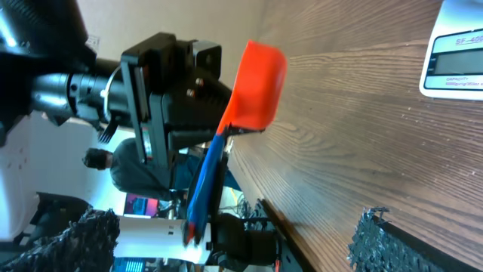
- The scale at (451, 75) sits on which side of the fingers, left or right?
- The scale at (451, 75)? right.
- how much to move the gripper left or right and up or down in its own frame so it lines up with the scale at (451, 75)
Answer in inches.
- Go 8.3 inches to the right and 0.9 inches up.
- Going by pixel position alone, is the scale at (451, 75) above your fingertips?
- Yes.
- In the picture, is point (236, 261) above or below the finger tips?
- In the picture, point (236, 261) is below the finger tips.
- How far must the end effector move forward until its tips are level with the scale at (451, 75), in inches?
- 6.9 inches in the pointing direction.
